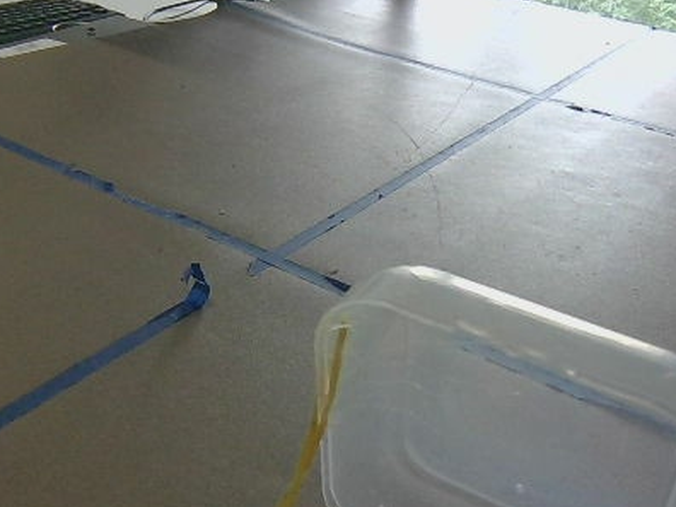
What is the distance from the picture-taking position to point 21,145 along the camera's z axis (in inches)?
23.17

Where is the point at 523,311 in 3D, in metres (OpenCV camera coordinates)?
(0.043, 0.014, 0.183)

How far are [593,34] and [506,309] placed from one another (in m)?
0.928

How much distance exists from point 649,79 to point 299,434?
67.8 centimetres

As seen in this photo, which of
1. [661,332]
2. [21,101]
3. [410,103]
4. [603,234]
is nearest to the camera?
[661,332]

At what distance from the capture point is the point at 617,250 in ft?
1.641

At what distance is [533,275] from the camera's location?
0.466 m

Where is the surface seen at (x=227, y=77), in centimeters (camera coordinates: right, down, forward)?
(-10.2, -16.4, 75.5)

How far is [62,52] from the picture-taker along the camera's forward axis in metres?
0.789

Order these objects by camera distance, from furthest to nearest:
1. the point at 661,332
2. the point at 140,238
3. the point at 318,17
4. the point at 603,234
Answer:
the point at 318,17, the point at 603,234, the point at 140,238, the point at 661,332

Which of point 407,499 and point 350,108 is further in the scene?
point 350,108

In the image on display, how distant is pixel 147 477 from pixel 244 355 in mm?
85

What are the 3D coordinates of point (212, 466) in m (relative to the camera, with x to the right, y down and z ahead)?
(-0.050, 0.085, 0.322)

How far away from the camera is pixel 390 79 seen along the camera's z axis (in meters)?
0.785

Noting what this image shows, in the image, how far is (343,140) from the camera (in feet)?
2.090

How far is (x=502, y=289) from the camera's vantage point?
0.451 metres

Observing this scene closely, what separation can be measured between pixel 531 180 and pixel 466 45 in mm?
374

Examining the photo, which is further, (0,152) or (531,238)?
(0,152)

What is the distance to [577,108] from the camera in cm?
74.6

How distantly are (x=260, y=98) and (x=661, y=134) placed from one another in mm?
362

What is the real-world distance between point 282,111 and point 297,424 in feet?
1.279

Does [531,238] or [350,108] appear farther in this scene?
[350,108]

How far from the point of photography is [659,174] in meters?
0.614
